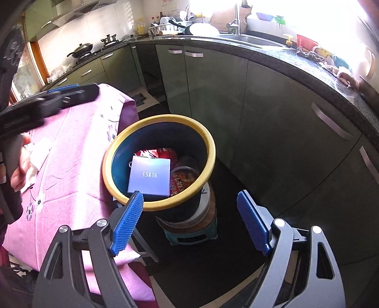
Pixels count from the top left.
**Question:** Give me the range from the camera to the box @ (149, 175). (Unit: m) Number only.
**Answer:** 0.269

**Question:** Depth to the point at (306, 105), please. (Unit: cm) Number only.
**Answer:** 27.6

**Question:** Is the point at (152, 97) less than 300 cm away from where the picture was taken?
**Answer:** Yep

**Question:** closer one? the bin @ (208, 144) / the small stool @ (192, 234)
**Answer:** bin

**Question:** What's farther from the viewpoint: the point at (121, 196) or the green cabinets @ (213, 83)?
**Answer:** green cabinets @ (213, 83)

